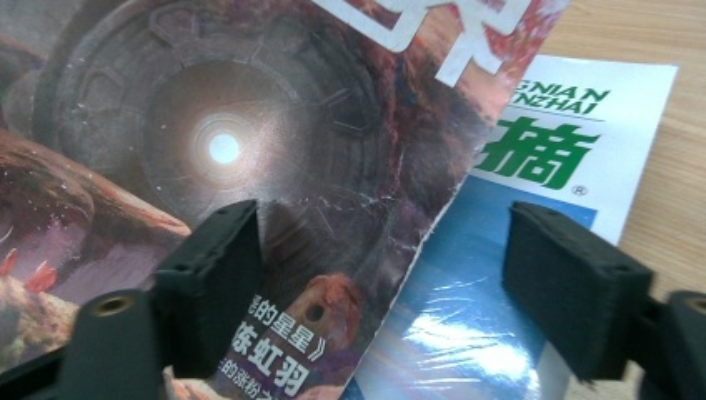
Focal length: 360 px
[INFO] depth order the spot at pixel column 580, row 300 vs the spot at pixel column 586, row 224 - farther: The spot at pixel column 586, row 224
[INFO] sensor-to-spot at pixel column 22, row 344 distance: 9.6 cm
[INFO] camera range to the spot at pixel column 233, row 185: 9.7 cm
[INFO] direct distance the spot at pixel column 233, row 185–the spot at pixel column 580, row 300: 8.2 cm
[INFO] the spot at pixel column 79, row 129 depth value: 10.5 cm
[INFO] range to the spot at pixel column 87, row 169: 11.1 cm
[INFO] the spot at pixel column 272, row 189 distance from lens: 10.2 cm
